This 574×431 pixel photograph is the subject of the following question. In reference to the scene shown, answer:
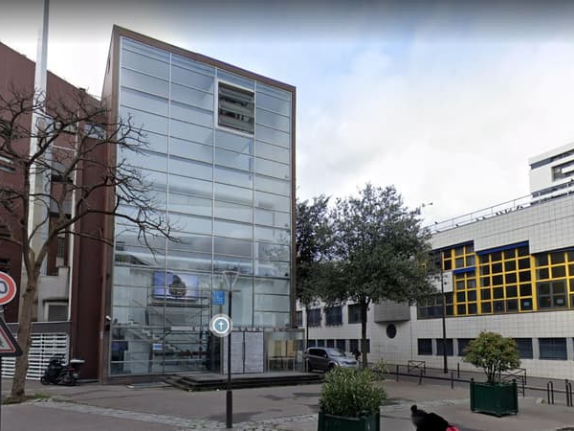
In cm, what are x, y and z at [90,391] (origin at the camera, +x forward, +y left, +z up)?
(2129, 736, -658)

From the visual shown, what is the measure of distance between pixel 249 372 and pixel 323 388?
16.8 m

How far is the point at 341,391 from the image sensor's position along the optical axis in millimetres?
10622

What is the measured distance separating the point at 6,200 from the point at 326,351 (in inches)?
811

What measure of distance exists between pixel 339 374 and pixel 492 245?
27.9 meters

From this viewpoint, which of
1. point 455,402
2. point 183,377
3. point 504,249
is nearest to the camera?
point 455,402

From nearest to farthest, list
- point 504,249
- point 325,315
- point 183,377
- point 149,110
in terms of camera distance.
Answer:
point 183,377, point 149,110, point 504,249, point 325,315

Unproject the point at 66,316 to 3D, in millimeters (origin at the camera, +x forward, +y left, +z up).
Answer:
(32192, 12515, -5732)

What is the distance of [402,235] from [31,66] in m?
30.9

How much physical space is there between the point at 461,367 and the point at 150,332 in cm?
2223

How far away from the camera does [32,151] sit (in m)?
37.4

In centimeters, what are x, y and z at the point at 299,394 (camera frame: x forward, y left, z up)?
(2159, -47, -665)

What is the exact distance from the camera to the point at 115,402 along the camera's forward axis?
1786 cm

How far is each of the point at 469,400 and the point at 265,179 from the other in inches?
628

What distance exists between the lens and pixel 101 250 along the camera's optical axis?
26901mm

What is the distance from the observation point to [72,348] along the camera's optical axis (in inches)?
987

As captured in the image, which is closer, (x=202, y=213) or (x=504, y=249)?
(x=202, y=213)

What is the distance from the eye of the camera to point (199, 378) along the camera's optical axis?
23.0 meters

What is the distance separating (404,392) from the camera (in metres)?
22.8

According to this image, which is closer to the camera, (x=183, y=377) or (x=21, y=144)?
(x=183, y=377)

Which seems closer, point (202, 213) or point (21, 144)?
point (202, 213)

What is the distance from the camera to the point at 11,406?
16593 millimetres

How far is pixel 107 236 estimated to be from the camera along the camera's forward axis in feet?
83.3
